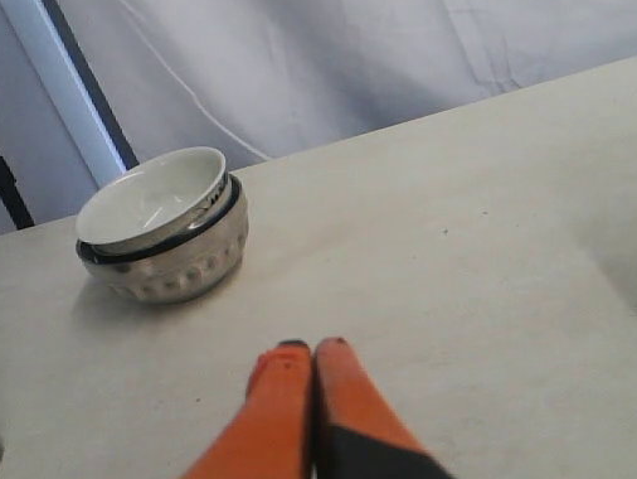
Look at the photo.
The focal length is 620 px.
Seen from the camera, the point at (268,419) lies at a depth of 8.7 cm.
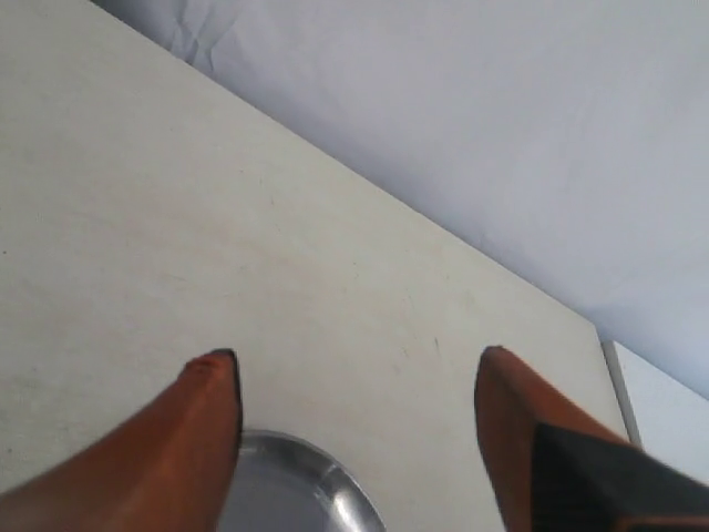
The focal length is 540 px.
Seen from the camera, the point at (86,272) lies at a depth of 36.4 cm.
